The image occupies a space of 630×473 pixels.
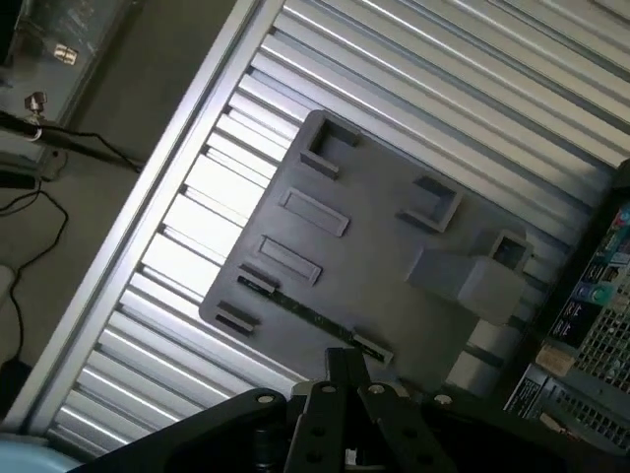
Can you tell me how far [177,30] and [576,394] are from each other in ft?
4.357

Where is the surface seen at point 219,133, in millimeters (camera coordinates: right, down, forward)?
(-84, -95, 341)

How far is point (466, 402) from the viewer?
100 millimetres

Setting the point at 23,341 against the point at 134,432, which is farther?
the point at 23,341

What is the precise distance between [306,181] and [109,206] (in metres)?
1.085

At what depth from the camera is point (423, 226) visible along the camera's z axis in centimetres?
30.6

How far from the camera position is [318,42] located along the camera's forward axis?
34.1cm

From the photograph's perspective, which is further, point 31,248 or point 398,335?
point 31,248

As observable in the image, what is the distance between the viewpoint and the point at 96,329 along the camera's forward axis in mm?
340

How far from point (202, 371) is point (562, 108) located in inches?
15.55

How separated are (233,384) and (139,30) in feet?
4.058

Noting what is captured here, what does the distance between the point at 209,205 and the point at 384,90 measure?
18.6 cm

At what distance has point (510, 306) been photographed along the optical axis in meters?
0.196

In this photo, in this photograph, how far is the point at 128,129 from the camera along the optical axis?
1.186m

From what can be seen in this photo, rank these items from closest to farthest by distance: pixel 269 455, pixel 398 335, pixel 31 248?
1. pixel 269 455
2. pixel 398 335
3. pixel 31 248

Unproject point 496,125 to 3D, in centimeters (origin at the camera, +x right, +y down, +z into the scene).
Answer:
(16.1, -10.2, 34.0)

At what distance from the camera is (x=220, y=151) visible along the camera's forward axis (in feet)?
1.121

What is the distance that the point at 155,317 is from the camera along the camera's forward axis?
1.121ft

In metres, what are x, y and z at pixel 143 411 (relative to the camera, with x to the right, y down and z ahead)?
(-0.152, 0.151, 0.341)

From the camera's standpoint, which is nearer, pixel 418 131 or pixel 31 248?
pixel 418 131

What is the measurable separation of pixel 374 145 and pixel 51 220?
1248 millimetres

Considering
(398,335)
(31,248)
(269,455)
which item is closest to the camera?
(269,455)

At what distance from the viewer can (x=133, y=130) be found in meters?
1.186
